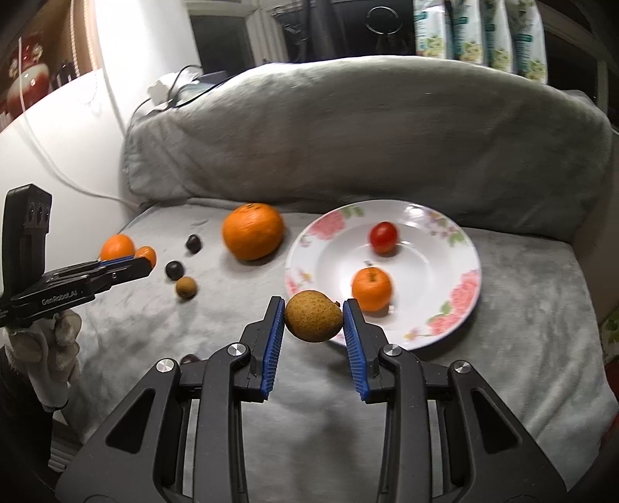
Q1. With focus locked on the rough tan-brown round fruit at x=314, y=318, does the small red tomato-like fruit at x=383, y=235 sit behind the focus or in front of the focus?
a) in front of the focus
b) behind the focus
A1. b) behind the focus

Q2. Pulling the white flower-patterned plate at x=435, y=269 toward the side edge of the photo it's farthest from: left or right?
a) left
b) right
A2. a) left

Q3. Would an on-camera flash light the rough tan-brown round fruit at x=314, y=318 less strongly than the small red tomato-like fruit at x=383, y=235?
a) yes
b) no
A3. b) no

